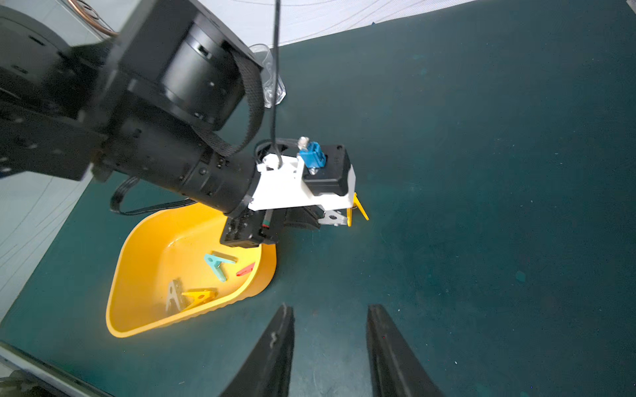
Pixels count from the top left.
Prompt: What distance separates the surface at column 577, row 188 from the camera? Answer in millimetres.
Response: Approx. 263 millimetres.

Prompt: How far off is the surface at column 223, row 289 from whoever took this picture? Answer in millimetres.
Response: Approx. 336 millimetres.

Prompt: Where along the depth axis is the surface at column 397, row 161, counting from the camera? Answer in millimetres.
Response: Approx. 347 millimetres.

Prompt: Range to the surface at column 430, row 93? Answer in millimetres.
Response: Approx. 385 millimetres.

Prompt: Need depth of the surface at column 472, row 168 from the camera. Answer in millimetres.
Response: Approx. 309 millimetres.

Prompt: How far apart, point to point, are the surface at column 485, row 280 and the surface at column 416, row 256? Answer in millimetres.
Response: Approx. 73 millimetres.

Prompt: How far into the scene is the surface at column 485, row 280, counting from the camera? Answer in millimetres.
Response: Approx. 250 millimetres.

